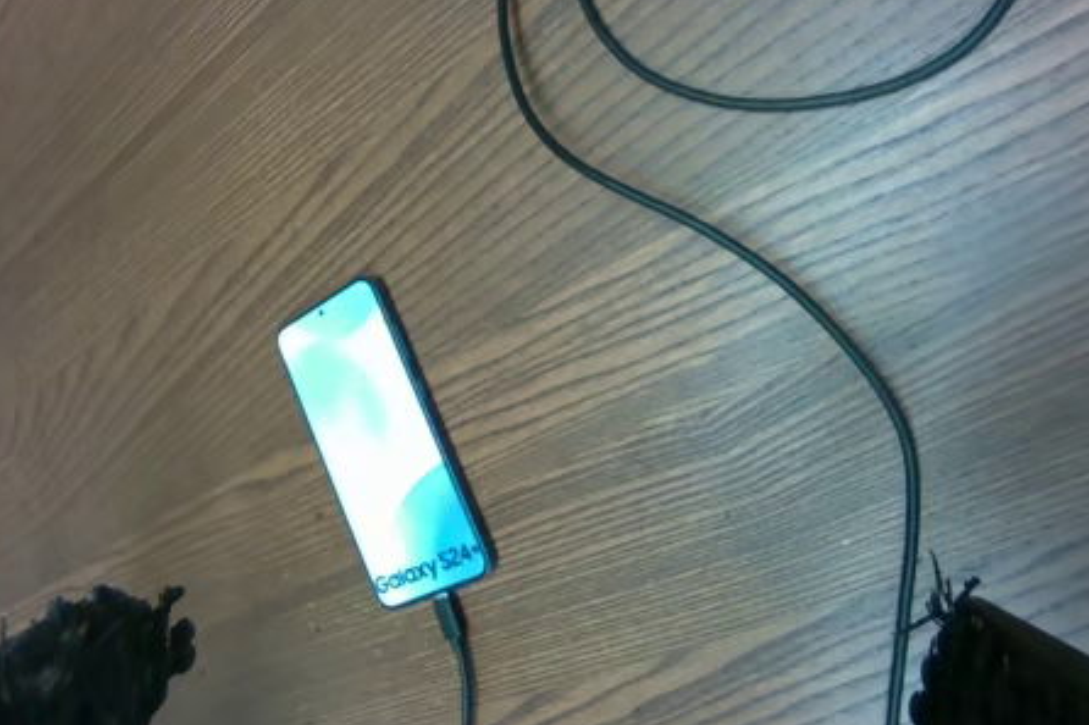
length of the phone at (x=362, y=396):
6 inches
